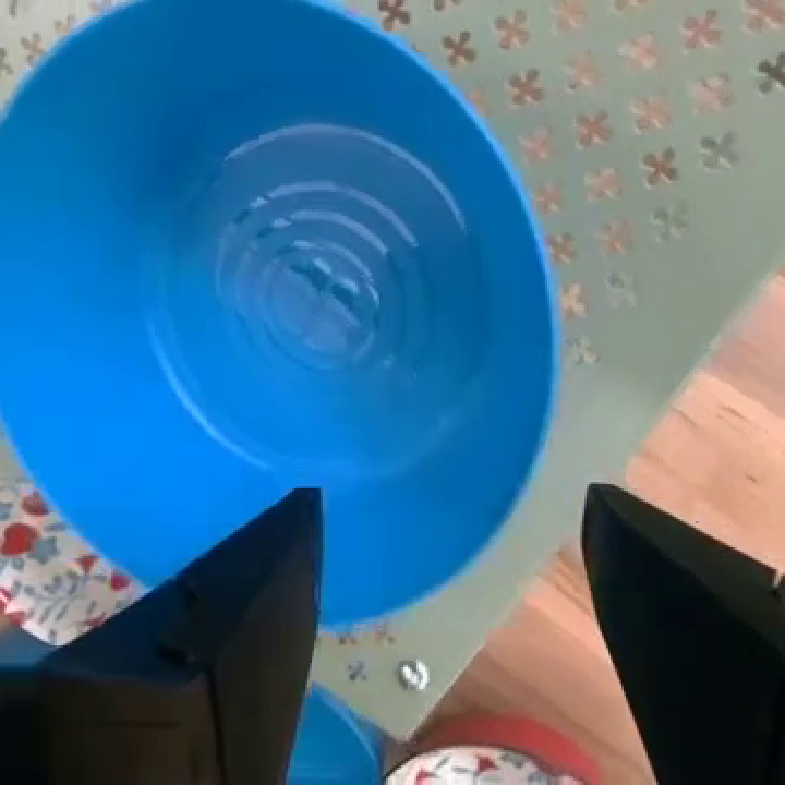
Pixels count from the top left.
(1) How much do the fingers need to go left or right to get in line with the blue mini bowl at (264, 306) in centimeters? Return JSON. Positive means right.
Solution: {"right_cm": -4.3}
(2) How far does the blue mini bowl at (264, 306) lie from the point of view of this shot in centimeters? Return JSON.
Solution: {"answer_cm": 17.4}
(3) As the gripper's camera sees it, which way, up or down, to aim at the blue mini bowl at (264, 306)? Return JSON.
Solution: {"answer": "up"}
